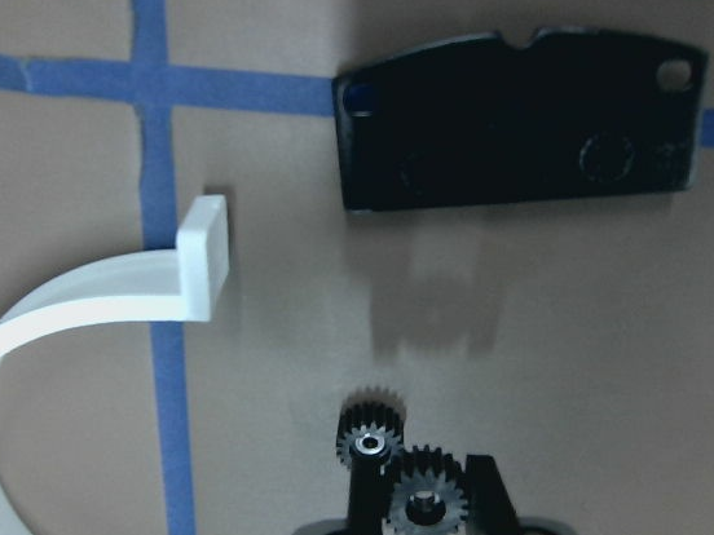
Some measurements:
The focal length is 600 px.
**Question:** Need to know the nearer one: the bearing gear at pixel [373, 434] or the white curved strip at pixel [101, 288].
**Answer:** the white curved strip

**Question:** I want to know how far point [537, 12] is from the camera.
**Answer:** roughly 146 mm

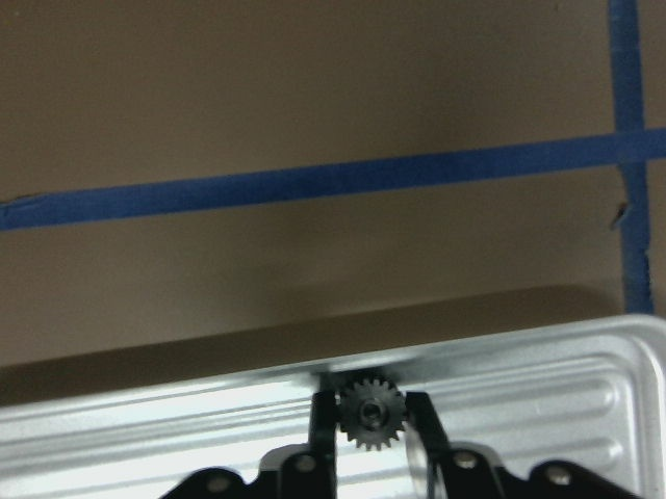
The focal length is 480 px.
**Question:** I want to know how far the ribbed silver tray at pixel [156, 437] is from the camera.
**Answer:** roughly 154 mm

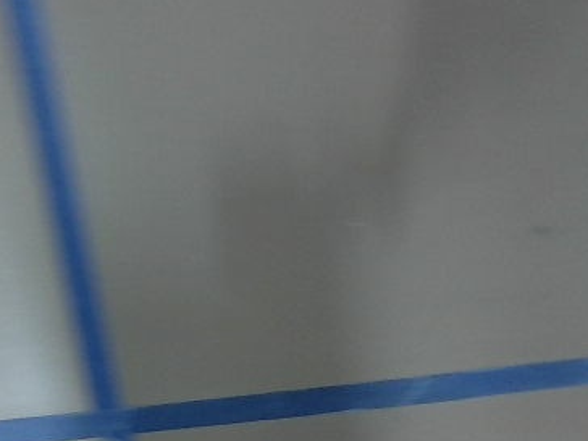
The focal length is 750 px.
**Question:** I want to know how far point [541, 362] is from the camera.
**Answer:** roughly 263 mm

